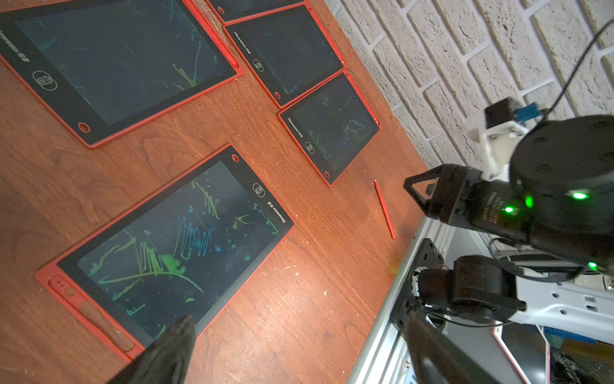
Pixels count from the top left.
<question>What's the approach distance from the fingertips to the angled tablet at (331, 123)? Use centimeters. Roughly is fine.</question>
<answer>35 centimeters</answer>
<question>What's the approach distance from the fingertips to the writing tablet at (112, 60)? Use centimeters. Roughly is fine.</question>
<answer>23 centimeters</answer>
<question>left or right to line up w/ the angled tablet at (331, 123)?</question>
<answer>right</answer>
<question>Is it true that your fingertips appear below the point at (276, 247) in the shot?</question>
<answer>yes</answer>
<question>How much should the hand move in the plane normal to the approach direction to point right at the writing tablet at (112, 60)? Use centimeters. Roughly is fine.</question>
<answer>left: 22 centimeters, then up: 11 centimeters</answer>
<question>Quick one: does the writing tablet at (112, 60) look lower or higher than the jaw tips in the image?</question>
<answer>higher</answer>
